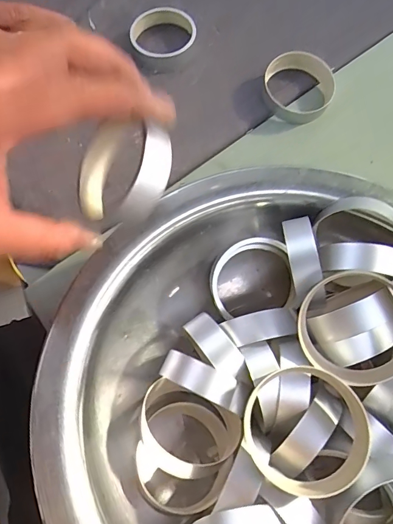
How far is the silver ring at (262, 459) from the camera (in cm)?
22.8
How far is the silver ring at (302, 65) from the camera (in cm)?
37.8
